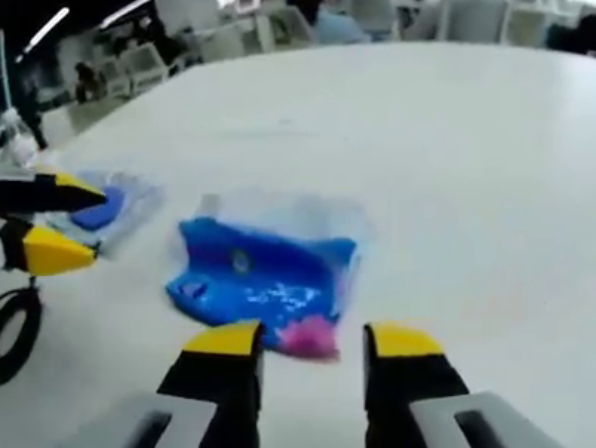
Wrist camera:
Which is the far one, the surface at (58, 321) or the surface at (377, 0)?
the surface at (377, 0)
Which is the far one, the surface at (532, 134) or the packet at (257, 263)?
the surface at (532, 134)
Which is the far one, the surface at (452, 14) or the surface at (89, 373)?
the surface at (452, 14)
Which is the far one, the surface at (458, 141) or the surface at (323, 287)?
the surface at (458, 141)
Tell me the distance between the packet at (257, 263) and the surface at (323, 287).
4.9 centimetres
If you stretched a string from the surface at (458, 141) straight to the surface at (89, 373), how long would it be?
40.9 centimetres
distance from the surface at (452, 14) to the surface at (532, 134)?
131.3 centimetres
